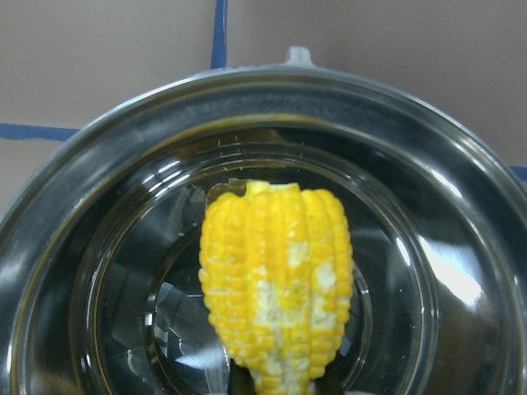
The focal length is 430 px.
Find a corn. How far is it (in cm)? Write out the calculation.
Pixel: (277, 277)
Edge pixels: (208, 308), (349, 315)
Size in the image = √((349 − 208)² + (315 − 308)²) = 141 px
Real size ≈ 4.5 cm
Depth = focal length × real size ÷ size in the image = 430 × 4.5 ÷ 141 = 13.7 cm
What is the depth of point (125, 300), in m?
0.232
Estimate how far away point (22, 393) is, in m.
0.167
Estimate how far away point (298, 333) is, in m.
0.128
